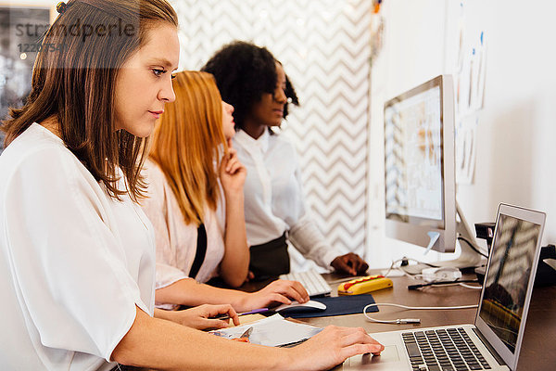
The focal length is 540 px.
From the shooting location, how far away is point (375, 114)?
3.68 meters

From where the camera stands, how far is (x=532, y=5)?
4.78 ft

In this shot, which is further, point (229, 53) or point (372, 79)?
point (372, 79)

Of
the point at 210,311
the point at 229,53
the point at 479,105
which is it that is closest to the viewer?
the point at 210,311

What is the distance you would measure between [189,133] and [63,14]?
801mm

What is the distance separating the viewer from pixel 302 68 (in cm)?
385

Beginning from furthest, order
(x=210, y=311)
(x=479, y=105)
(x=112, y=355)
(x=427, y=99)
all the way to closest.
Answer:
1. (x=479, y=105)
2. (x=427, y=99)
3. (x=210, y=311)
4. (x=112, y=355)

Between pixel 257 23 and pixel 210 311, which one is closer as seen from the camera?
pixel 210 311

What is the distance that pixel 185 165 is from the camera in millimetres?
1629

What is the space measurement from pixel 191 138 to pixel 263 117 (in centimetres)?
56

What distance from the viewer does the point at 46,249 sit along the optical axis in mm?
714

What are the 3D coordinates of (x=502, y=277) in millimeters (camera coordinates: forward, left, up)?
(929, -389, -160)

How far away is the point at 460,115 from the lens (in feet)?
6.76

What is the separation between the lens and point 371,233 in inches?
151

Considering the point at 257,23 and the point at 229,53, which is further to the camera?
the point at 257,23

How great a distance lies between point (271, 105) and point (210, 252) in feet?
2.45

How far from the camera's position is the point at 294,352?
0.81m

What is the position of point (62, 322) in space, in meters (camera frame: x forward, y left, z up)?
(0.73, 0.29, -0.19)

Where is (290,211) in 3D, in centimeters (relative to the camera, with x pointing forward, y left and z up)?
(214, -5, -11)

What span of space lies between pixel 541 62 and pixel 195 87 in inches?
39.0

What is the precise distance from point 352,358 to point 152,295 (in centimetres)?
38

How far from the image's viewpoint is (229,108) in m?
1.84

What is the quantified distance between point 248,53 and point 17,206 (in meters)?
1.66
